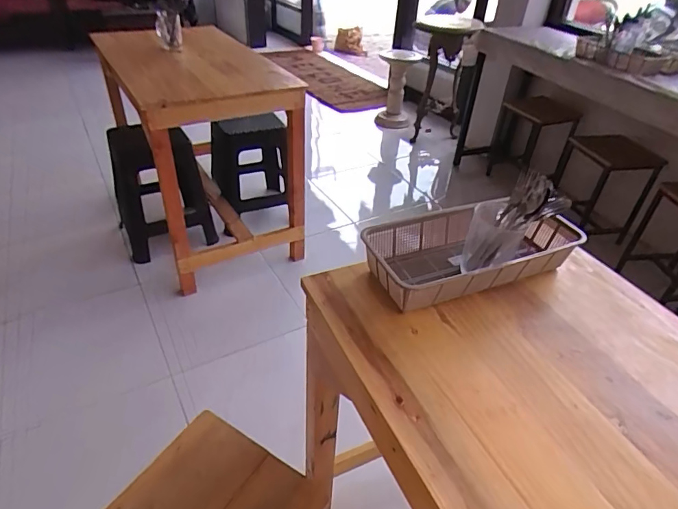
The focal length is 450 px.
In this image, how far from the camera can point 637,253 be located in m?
1.95

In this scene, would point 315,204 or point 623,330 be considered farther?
point 315,204

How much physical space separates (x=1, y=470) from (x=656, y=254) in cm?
249.7

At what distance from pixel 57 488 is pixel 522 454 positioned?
4.202 feet

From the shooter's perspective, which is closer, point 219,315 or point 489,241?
point 489,241

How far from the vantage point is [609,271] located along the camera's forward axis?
74.1 centimetres

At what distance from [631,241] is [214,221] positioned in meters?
1.81

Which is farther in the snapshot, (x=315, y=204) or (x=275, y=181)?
(x=315, y=204)

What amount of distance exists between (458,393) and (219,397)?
1025mm

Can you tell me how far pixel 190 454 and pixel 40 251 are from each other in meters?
1.58

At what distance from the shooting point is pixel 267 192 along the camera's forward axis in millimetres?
2216

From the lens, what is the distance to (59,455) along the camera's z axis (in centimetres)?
125.6

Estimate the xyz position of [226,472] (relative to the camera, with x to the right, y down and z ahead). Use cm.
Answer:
(-18.8, 36.4, 74.4)

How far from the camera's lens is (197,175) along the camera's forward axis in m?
1.84

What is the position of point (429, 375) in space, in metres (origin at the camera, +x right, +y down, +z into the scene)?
(0.114, 0.152, 0.560)

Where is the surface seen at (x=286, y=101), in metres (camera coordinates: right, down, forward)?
(-0.163, -0.480, 1.396)

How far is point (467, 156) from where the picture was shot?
8.917 ft

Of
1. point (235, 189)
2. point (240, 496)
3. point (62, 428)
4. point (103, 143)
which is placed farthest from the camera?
point (103, 143)

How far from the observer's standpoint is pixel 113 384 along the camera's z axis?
1.41 meters

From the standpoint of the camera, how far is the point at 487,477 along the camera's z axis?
463mm

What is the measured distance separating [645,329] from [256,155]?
1723 millimetres

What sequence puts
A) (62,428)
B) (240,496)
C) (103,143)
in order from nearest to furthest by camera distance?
(240,496)
(62,428)
(103,143)

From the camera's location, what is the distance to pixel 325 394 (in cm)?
78.3
